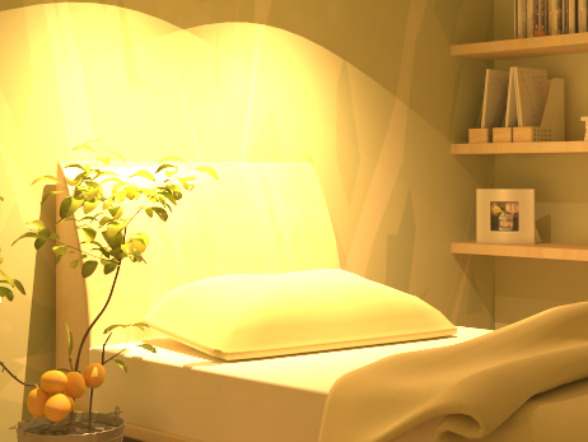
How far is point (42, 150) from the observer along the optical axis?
3.23 m

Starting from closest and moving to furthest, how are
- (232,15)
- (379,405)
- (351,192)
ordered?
(379,405) < (232,15) < (351,192)

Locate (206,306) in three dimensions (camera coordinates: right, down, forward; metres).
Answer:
(-0.23, 0.23, 3.05)

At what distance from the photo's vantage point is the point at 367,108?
4.20 metres

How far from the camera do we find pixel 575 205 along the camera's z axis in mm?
4497

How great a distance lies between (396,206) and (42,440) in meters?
2.01

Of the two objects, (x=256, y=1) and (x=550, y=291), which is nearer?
(x=256, y=1)

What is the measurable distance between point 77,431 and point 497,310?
2483mm

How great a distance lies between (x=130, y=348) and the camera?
10.1 feet

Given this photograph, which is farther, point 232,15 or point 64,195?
point 232,15

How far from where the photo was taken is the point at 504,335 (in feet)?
8.93

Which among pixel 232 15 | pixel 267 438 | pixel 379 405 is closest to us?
pixel 379 405

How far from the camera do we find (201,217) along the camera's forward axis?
11.4 feet

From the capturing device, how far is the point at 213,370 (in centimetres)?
275

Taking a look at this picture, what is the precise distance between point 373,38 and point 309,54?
0.35 metres

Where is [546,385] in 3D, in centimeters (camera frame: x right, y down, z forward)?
(48, 31, 217)

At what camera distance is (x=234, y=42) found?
147 inches

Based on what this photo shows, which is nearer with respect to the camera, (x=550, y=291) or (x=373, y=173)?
(x=373, y=173)

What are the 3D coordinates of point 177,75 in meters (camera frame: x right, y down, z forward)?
(-0.37, -0.46, 3.56)

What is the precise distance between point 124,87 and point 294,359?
1.06 meters

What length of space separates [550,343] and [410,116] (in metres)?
1.75

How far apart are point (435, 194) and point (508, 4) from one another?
0.89m

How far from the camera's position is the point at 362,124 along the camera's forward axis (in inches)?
165
